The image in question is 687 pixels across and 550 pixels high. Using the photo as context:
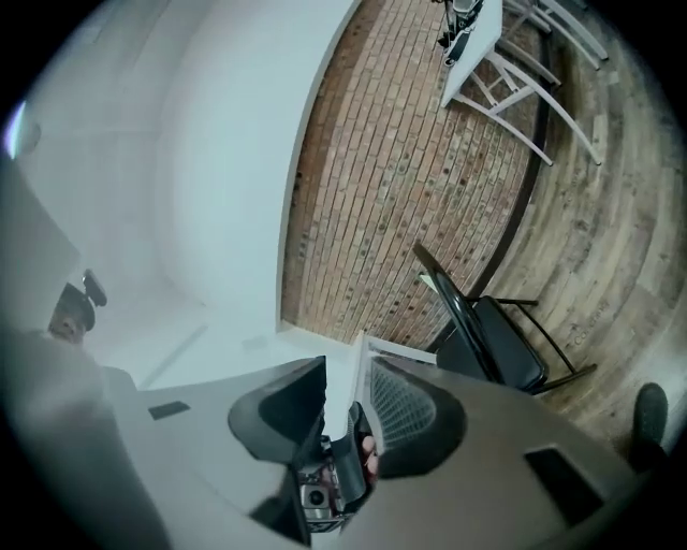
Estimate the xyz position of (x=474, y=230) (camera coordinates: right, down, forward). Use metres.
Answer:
(0.758, -0.288, 0.789)

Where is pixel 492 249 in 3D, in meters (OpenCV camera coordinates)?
(0.915, -0.185, 0.808)

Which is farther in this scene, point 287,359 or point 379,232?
point 287,359

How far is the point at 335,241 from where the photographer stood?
1.00 m

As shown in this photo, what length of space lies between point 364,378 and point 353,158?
1.17m

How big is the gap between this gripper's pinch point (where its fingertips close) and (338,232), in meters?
0.93

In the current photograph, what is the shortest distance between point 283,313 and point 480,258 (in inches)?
61.77

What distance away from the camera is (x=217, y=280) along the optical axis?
1.19m

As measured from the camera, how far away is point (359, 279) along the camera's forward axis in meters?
1.09

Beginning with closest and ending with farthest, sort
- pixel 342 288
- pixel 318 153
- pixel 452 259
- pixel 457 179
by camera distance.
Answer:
pixel 457 179, pixel 318 153, pixel 452 259, pixel 342 288

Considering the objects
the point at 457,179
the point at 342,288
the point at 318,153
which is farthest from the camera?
the point at 342,288

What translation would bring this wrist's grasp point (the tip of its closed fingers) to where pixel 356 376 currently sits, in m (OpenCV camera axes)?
(0.060, 0.440, 0.642)

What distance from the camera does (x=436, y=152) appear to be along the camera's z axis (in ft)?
2.16

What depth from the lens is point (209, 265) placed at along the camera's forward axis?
1.13 m

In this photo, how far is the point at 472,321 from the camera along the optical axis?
16.7cm

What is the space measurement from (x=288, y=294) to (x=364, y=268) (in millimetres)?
669

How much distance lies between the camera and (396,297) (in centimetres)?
108.7

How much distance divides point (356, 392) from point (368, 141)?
4.187ft

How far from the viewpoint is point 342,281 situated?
1120 mm

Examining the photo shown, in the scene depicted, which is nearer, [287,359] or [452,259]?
[452,259]

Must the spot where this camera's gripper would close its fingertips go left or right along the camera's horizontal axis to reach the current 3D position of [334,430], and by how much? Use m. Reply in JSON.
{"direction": "left", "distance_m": 0.056}

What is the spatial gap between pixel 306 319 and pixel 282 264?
0.54m

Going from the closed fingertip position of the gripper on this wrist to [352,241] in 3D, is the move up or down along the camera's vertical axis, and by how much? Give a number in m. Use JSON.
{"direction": "up", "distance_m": 0.286}

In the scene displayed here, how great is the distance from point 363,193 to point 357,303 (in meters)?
0.73

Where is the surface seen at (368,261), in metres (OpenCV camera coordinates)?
(0.142, -0.111, 1.016)

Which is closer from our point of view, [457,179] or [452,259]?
[457,179]

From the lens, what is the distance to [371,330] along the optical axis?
1.27m
